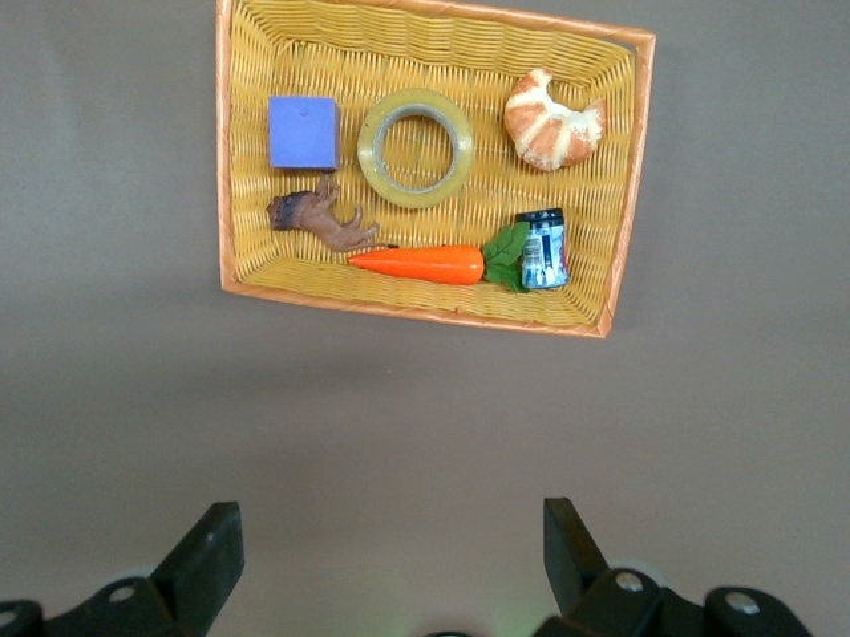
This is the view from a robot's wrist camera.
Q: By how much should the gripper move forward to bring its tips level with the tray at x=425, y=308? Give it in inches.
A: Around 14.3 in
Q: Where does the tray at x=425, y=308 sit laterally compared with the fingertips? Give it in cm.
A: 1.2 cm right
